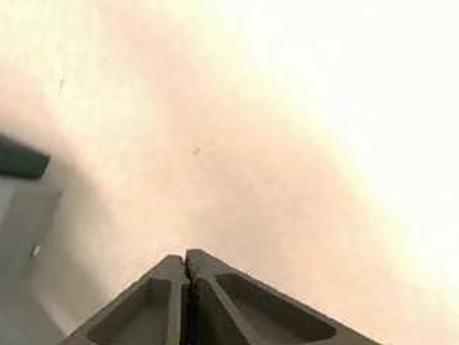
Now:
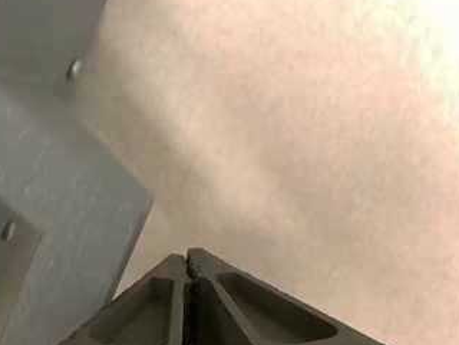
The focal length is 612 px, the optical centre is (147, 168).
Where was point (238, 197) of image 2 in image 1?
hidden
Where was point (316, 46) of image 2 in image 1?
[210, 233]
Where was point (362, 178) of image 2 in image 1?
hidden
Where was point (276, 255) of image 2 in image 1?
out of view
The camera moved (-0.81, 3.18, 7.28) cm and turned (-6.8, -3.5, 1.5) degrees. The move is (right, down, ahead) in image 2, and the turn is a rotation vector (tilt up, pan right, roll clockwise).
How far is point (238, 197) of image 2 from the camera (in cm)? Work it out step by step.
Same point in image 1: hidden, so can't triangulate
Estimated depth ≈ 18.6 cm
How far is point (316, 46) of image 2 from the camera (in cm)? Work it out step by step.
Same point in image 1: (210, 233)
Lens distortion: small
Without the rotation = (210, 233) rotated by (6.8, 3.5, -1.5) degrees = (248, 158)
Shift in y = 158 - 46 = 112 px
Pixels from centre = 158 - 168 = -10 px
Depth = (focal length × move down - pixels from centre × move ahead) / shift = (612 × 3.18 - (-10) × 7.28) / 112 = (1946.16 - (-72.8)) / 112 = 2018.96 / 112 = 18.0 cm
